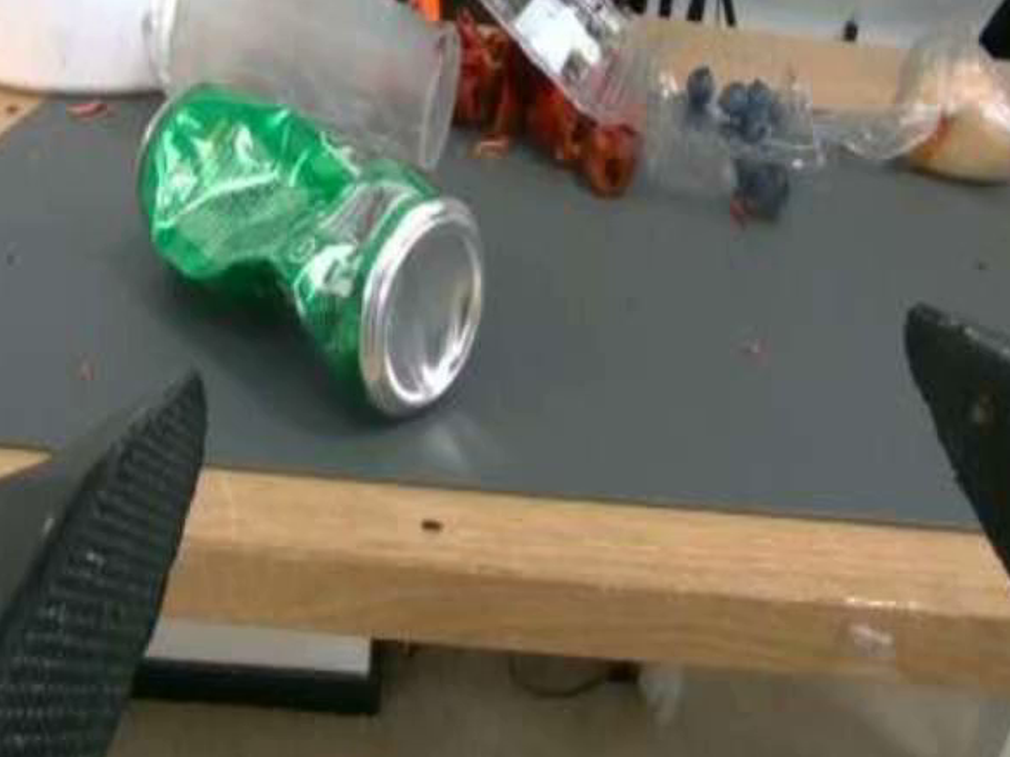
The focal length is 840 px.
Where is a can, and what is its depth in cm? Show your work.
Position in the image: (265, 208)
Edges: (153, 121), (473, 342)
Size in pixels = sqrt((473 - 153)**2 + (342 - 121)**2) = 389 px
Actual size ~ 14.2 cm
Depth = focal length * actual size / size in pixels = 840 * 14.2 / 389 = 30.7 cm
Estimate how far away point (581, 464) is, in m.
0.266
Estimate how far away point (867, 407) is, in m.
0.310
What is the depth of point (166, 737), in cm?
111.5
